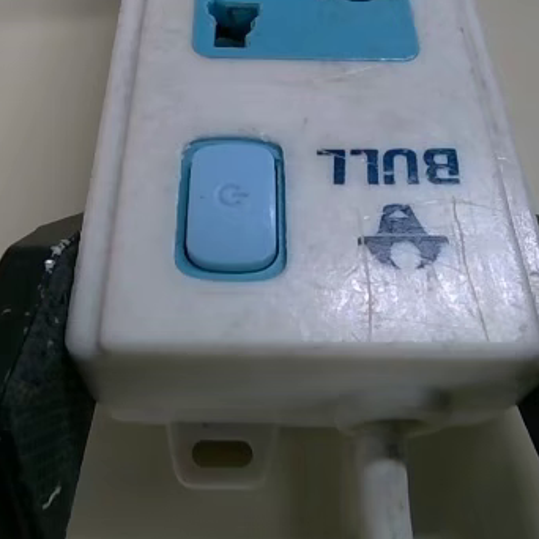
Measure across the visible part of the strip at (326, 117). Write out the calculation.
Actual size ≈ 5.5 cm
Edge pixels: (108, 85), (512, 146)
Size in pixels = √((512 - 108)² + (146 - 85)²) = 409 px
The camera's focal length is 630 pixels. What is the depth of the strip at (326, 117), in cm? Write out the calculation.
Distance from the camera = focal length · actual size / size in pixels = 630 · 5.5 / 409 = 8.5 cm
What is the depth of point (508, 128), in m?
0.08
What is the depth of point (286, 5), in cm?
9.6
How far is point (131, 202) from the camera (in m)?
0.08
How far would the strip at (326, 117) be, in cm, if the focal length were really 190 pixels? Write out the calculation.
Distance from the camera = focal length · actual size / size in pixels = 190 · 5.5 / 409 = 2.6 cm
